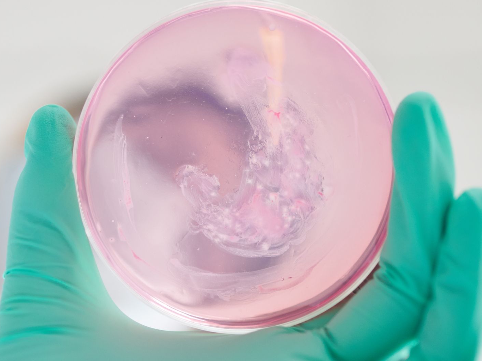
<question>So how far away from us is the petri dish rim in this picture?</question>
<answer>Looking through the camera, the petri dish rim is about 18.6 cm away.</answer>
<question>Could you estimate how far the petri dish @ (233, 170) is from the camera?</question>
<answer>The petri dish @ (233, 170) appears at a camera distance of 18.0 cm.</answer>
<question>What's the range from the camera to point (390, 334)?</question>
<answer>Point (390, 334) sits 17.9 cm from the camera.</answer>
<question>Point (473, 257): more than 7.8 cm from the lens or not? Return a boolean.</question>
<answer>true</answer>
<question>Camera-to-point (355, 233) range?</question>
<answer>From the lens, point (355, 233) is about 18.3 cm away.</answer>
